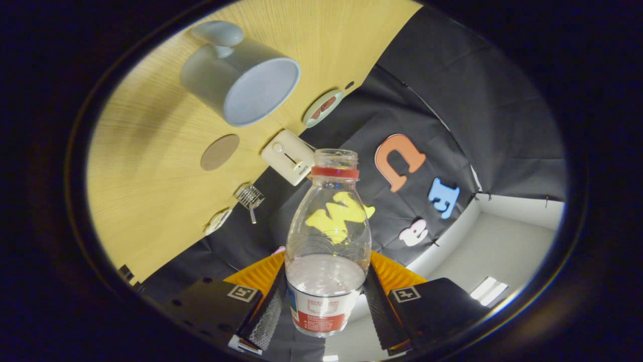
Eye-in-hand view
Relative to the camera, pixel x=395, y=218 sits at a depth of 96.4 centimeters.
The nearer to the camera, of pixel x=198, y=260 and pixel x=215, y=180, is pixel x=215, y=180.
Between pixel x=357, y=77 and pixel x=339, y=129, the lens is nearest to pixel x=357, y=77.
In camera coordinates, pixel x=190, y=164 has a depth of 18.8 centimeters.
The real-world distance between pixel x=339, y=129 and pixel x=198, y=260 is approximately 127.3 centimeters.
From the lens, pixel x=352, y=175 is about 9.9 centimeters away.
